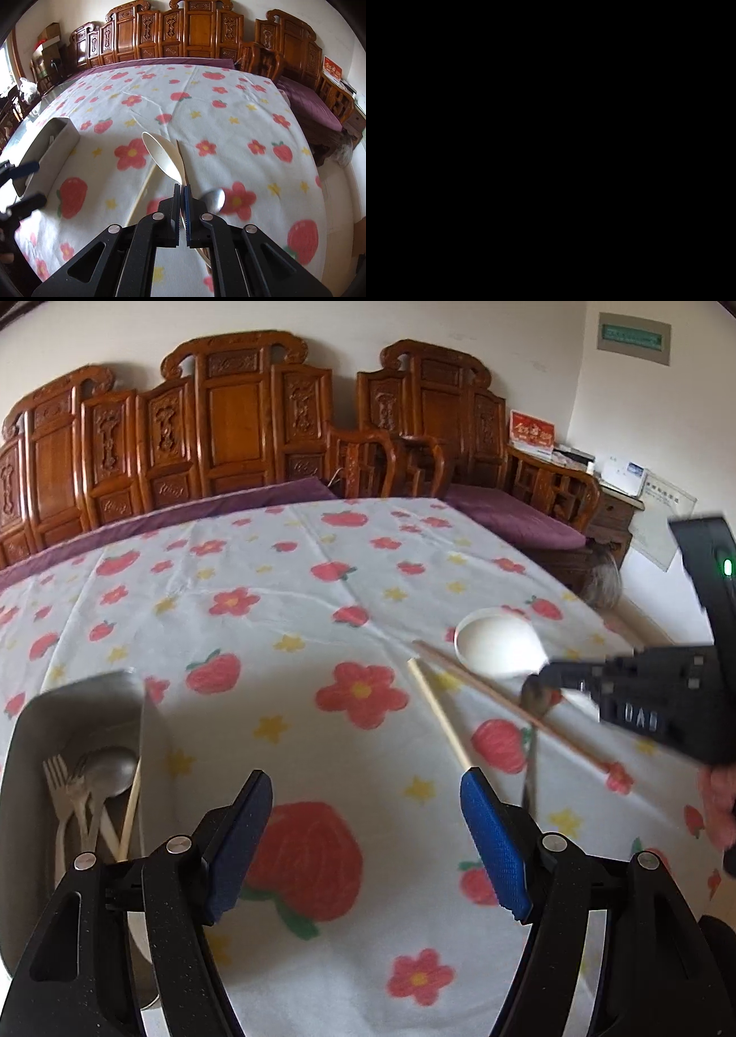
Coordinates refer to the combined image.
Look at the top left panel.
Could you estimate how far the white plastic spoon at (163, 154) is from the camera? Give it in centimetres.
14.9

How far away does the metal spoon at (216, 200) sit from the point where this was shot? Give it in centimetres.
16.1

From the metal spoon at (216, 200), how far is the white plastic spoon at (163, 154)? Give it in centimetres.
8.3

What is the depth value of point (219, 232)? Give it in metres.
0.065

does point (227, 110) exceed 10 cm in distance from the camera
Yes

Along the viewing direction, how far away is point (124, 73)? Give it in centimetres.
48.8

